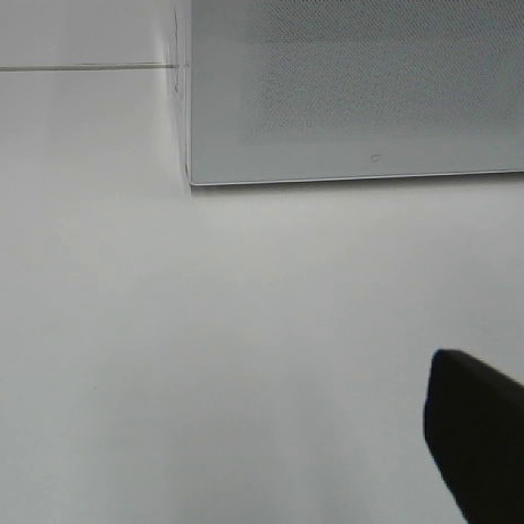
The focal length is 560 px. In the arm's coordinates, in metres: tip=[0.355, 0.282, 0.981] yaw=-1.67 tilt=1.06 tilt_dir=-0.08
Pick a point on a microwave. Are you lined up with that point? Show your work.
Microwave: pixel (296, 90)
Where the gripper would land if it went straight down: below the picture
Gap right in the picture ≈ 0.068 m
Gap up in the picture ≈ 0.314 m
Picture right, in the arm's axes = (cos(yaw), sin(yaw)) = (cos(-1.67), sin(-1.67)) = (-0.099, -0.995)
Picture up, in the arm's axes = (-sin(yaw), cos(yaw)) = (0.995, -0.099)
Move = gap right × picture right + gap up × picture up = 0.068 × (-0.099, -0.995) + 0.314 × (0.995, -0.099) = (0.306, -0.099) m
New position = tip + move = (0.355, 0.282) + (0.306, -0.099) = (0.661, 0.183) m
Distance to move = √(0.306² + (-0.099)²) = 0.322 m
Lined up (within 0.02 m)? 0.322 ≥ 0.02, so no
